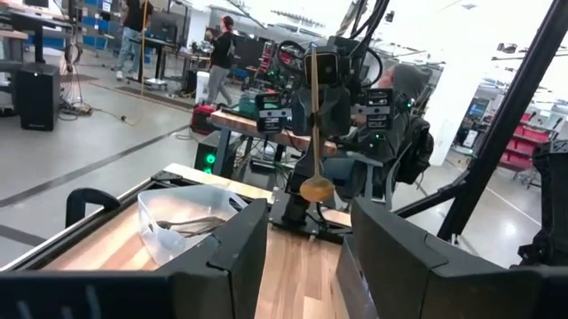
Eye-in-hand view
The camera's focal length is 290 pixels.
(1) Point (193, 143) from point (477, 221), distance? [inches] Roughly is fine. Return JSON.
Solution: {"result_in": 141}
